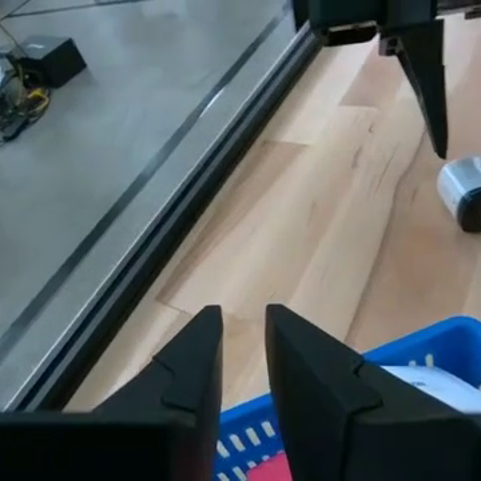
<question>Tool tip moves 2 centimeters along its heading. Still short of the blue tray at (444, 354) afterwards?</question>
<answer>Yes.</answer>
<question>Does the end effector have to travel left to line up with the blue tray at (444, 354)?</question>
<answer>No.</answer>
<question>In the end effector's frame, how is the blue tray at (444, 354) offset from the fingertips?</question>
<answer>7.7 centimeters to the right, 3.7 centimeters down, 3.9 centimeters forward.</answer>
